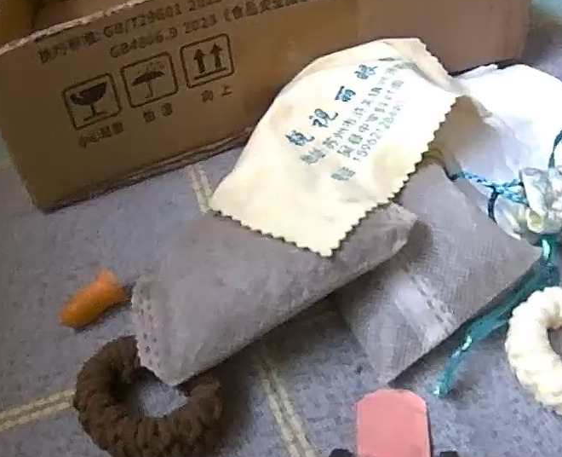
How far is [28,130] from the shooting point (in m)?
0.239

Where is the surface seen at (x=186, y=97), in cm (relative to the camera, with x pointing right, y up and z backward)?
(-4.0, 5.5, -26.0)

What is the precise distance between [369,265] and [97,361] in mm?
87

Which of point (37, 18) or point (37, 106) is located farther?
point (37, 18)

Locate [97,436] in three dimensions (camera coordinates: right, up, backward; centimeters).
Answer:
(-5.4, -5.7, -16.8)

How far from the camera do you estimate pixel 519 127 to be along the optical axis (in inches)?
10.25

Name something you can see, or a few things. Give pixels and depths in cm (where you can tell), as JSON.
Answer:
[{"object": "pink soft strip", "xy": [392, 434], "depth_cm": 15.7}, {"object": "yellow cloth", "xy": [336, 152], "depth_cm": 21.8}, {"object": "brown scrunchie", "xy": [147, 408]}, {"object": "open cardboard box", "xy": [267, 25], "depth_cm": 25.3}]

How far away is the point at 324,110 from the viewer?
23.0cm

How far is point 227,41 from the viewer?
0.251 m

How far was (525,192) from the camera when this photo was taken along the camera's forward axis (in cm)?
20.2

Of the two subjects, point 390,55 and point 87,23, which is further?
point 390,55

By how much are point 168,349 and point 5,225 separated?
0.431 ft

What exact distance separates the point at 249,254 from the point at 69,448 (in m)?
0.082

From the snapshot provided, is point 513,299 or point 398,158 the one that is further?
point 398,158

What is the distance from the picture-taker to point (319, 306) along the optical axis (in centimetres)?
20.9

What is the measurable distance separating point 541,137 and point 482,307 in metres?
0.108

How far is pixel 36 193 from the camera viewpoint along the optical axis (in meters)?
0.258

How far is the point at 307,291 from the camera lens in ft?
0.585
